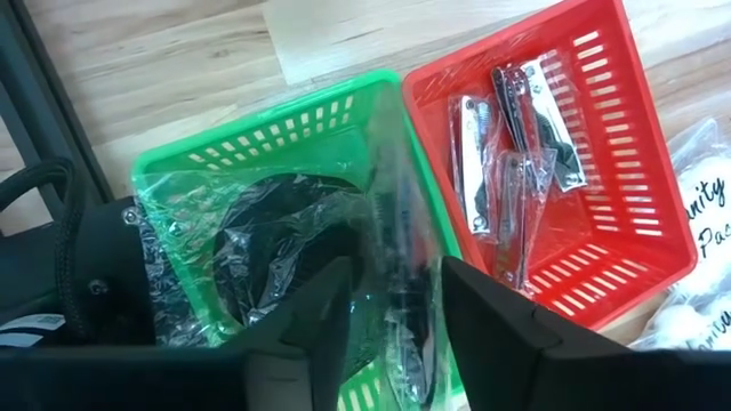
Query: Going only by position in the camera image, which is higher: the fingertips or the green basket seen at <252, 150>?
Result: In the camera image, the green basket seen at <252, 150> appears higher than the fingertips.
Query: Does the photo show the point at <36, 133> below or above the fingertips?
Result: The point at <36, 133> appears above the fingertips in the photo.
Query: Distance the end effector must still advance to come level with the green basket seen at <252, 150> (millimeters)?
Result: 75 millimeters more.
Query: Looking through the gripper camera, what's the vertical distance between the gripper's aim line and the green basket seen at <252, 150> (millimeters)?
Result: I'd say 22 millimeters up.
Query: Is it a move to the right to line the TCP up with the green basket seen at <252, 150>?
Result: no
